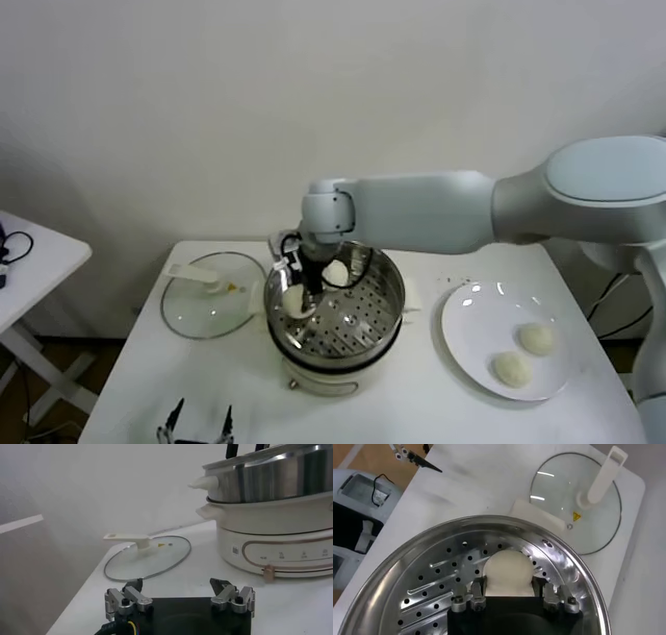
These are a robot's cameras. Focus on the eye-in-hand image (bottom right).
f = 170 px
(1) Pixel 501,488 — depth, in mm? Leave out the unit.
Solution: 440
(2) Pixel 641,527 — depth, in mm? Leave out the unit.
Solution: 500
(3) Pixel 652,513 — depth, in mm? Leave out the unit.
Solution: 490
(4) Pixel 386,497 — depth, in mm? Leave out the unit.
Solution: 877
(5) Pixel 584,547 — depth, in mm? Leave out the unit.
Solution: 460
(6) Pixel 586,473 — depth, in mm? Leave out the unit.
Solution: 492
